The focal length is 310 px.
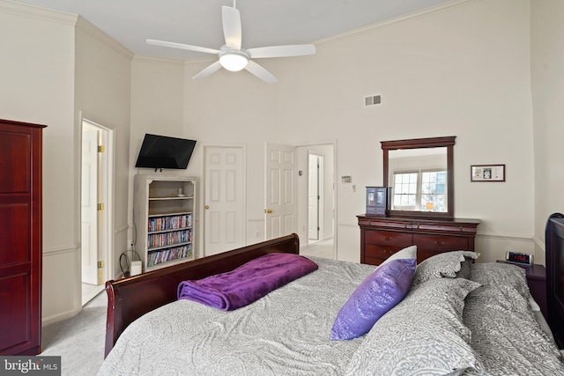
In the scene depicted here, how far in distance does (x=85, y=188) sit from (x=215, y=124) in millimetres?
2101

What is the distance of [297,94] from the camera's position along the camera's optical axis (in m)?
5.02

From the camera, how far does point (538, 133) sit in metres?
3.08

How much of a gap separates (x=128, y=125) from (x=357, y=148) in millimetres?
3370

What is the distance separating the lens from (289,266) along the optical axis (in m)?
2.37

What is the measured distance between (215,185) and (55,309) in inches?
105

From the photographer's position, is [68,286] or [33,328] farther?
[68,286]

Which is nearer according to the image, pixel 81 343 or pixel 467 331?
pixel 467 331

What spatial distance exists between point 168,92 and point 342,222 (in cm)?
340

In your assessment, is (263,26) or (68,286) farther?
(263,26)

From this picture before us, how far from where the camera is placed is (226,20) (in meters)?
2.20

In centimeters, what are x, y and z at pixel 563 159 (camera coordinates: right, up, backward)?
(211, 21, -233)

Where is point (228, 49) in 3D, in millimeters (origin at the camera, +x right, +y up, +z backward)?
(-413, 1072, -2404)

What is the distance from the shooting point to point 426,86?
394 cm

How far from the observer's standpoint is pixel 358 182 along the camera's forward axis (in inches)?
175

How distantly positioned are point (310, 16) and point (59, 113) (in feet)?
9.92

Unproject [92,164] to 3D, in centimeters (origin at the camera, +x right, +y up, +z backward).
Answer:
(-256, 32, -421)

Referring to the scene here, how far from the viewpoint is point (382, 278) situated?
4.88ft

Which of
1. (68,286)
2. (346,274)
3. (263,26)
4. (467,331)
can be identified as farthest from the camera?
(263,26)

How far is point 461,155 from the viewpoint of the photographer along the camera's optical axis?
146 inches

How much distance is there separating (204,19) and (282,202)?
280 centimetres

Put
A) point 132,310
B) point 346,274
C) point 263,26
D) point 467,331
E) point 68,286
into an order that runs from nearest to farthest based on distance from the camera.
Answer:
point 467,331 → point 132,310 → point 346,274 → point 68,286 → point 263,26

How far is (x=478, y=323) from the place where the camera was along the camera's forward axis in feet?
4.23
